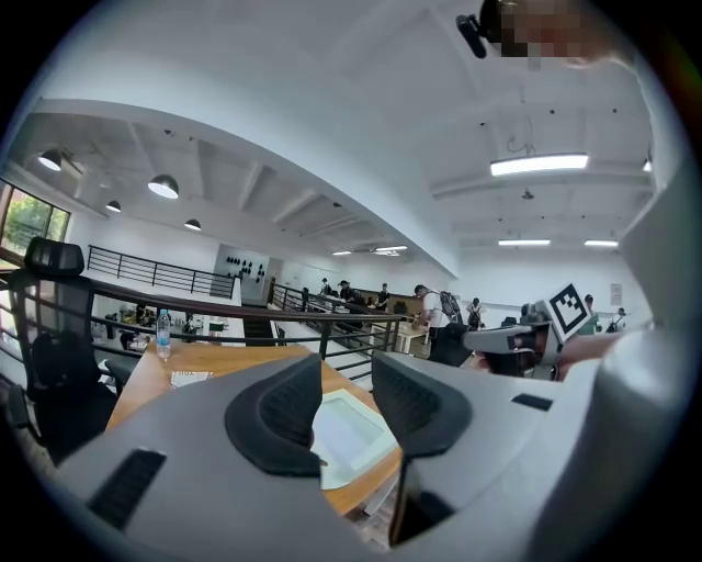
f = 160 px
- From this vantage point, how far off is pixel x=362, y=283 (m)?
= 7.14
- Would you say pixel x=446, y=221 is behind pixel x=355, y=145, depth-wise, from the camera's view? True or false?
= True
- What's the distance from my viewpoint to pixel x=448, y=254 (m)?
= 3.85
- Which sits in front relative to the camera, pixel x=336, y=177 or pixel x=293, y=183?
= pixel x=336, y=177
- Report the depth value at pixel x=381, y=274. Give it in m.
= 6.76
